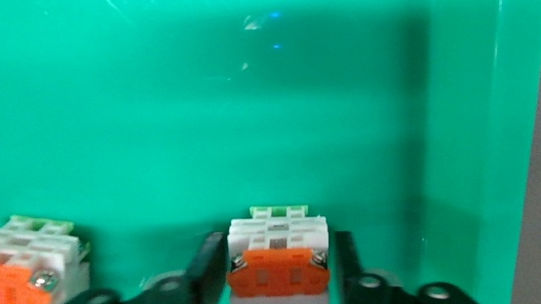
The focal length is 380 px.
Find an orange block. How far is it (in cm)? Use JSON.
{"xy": [280, 272], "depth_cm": 13.3}
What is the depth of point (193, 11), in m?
0.13
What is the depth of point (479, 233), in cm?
13.1
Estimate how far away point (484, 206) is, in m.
0.13
